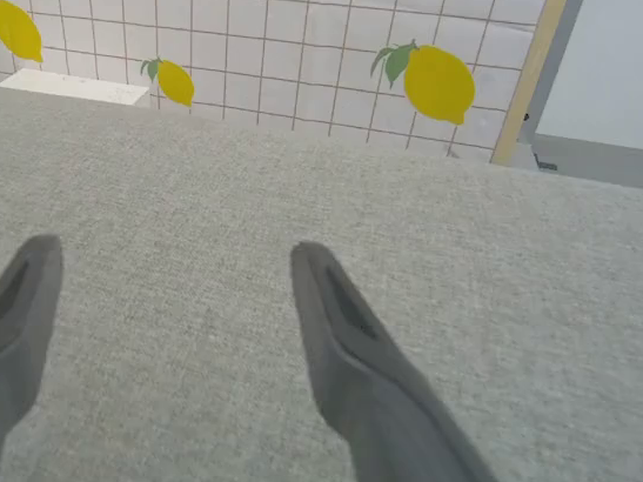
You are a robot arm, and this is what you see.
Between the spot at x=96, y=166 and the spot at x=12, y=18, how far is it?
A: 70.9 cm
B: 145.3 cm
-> A
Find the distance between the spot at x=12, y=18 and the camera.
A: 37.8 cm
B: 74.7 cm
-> B
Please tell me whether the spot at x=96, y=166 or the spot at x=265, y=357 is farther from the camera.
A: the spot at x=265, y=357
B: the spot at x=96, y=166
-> B
